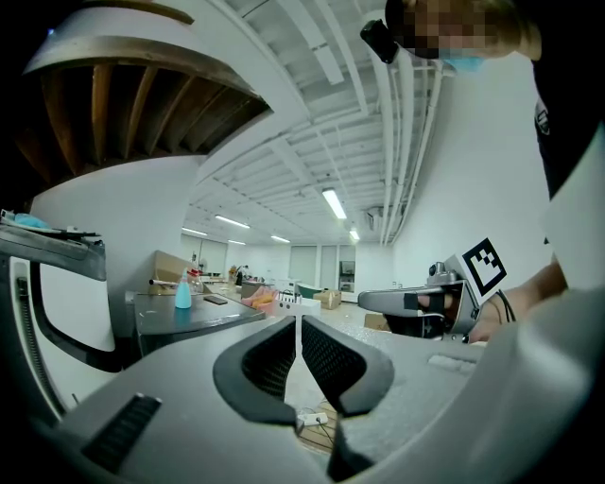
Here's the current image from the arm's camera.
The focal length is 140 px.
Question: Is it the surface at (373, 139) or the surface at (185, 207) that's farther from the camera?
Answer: The surface at (185, 207).

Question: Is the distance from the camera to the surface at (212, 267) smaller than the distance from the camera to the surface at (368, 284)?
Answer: No.

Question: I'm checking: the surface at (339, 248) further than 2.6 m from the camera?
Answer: Yes.

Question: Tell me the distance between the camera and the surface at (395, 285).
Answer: About 4.19 m.

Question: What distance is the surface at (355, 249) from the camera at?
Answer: About 5.45 m.

